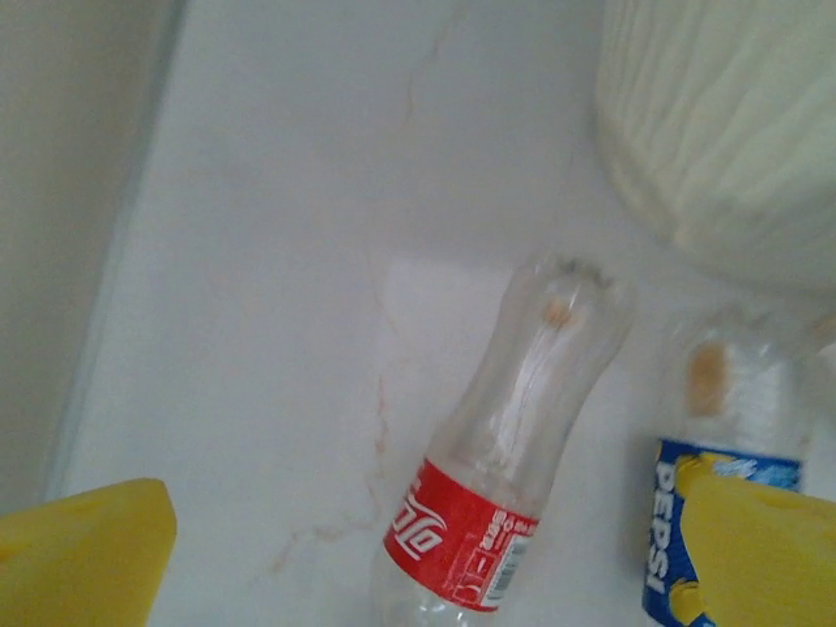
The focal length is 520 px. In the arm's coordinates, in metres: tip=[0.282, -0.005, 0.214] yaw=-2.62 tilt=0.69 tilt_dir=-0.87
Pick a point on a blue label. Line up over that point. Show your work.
Blue label: at (672, 601)
Spot straight below the gripper: (476, 459)
Gap right in the picture ≈ 0.079 m
Gap up in the picture ≈ -0.058 m
Picture right, in the arm's axes = (cos(yaw), sin(yaw)) = (cos(-2.62), sin(-2.62)) = (-0.867, -0.498)
Picture up, in the arm's axes = (-sin(yaw), cos(yaw)) = (0.498, -0.867)
Move = gap right · picture right + gap up · picture up = 0.079 · (-0.867, -0.498) + (-0.058) · (0.498, -0.867) = (-0.097, 0.011) m
Goal = tip + move = (0.282, -0.005) + (-0.097, 0.011) = (0.185, 0.006) m
Length of the move = √((-0.097)² + 0.011²) = 0.098 m
Lined up to begin with (within 0.02 m)? 0.098 ≥ 0.02, so no
